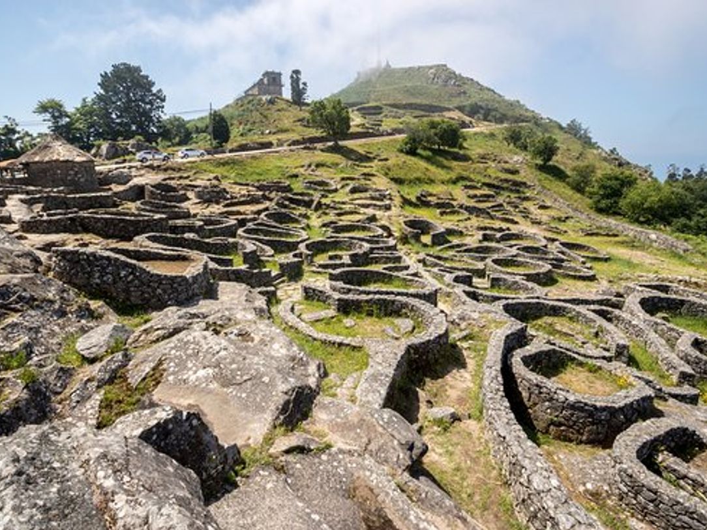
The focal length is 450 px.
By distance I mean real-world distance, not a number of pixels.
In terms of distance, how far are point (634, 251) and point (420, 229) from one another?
79.2 feet

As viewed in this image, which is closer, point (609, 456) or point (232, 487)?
point (232, 487)

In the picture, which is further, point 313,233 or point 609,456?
point 313,233

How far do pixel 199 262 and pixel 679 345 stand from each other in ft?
73.5

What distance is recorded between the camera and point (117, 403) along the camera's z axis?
8432 mm

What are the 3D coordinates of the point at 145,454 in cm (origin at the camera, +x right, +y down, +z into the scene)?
(-279, 255, 590)

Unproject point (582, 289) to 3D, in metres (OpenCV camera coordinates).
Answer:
(15.84, 1.71, 31.48)

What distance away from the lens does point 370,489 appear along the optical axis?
324 inches

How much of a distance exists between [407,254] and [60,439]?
30.9 m

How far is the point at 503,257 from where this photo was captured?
34.4 m

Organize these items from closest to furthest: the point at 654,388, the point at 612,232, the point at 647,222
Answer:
the point at 654,388, the point at 612,232, the point at 647,222

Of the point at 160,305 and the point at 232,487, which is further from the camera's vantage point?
the point at 160,305

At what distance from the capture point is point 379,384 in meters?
13.1

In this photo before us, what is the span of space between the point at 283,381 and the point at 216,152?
73.3m

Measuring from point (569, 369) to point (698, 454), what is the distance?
4459 mm

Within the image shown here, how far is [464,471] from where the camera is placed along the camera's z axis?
12.1 m

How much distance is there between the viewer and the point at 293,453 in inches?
338

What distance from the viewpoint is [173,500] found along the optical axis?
5.24 metres

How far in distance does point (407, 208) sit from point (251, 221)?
26.9 m

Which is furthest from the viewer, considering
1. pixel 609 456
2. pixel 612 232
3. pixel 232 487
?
pixel 612 232

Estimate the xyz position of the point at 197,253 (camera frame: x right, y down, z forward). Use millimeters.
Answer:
(-6864, -491, 19356)

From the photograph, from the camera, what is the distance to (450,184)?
80.0 meters

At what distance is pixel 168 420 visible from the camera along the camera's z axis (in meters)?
6.79
